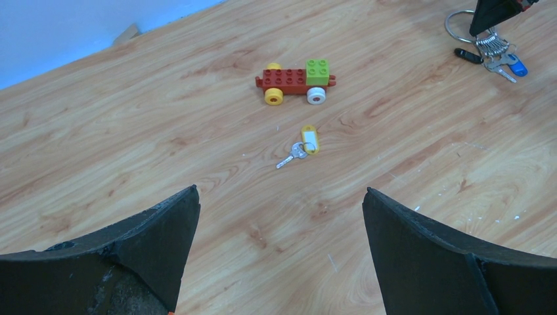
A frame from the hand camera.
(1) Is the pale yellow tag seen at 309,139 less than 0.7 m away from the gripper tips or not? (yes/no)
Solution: yes
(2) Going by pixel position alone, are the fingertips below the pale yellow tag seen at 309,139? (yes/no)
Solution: yes
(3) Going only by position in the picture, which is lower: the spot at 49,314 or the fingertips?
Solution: the spot at 49,314
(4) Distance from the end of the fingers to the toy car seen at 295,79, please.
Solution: 30.6 cm
